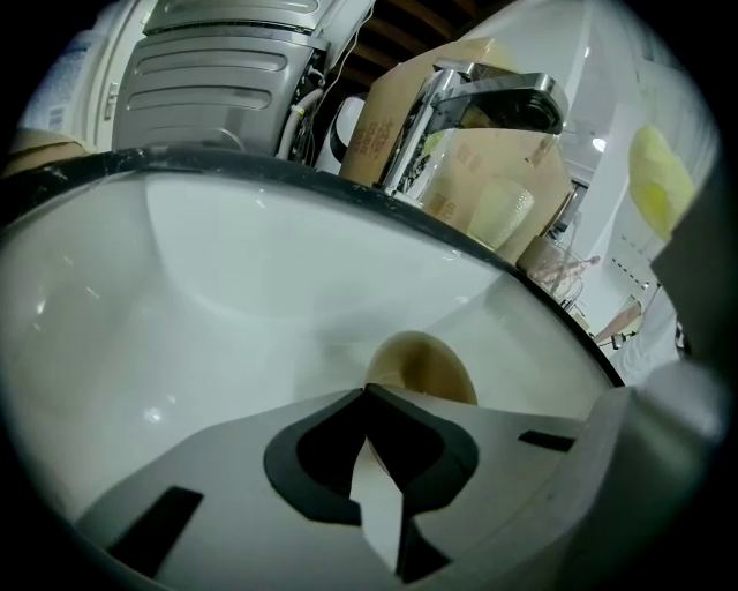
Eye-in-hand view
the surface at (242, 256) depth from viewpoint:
10.4 cm
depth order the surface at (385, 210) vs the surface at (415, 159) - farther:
the surface at (415, 159)
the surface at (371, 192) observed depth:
10.3 cm
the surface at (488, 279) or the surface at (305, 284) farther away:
the surface at (488, 279)
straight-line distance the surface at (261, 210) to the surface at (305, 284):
6.3 cm
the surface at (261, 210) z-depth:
9.3 cm
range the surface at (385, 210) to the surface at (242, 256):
10.5 cm
